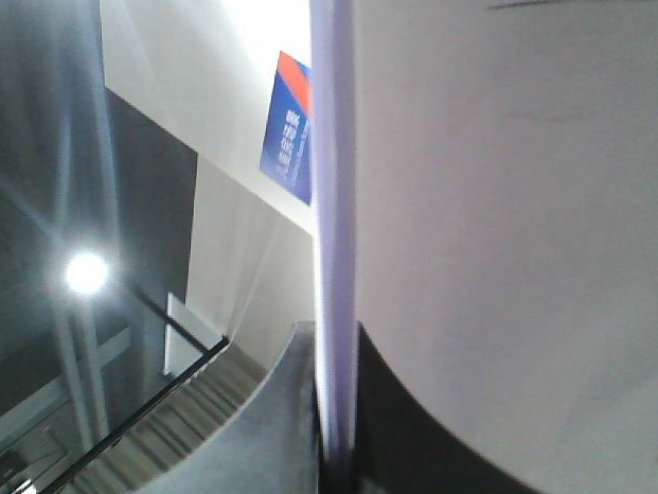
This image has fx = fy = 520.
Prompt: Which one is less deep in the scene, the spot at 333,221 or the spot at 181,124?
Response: spot at 333,221

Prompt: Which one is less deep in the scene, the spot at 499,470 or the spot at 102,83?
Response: spot at 499,470

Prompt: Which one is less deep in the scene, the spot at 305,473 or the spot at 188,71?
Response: spot at 305,473

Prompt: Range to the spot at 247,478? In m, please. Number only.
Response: 0.063

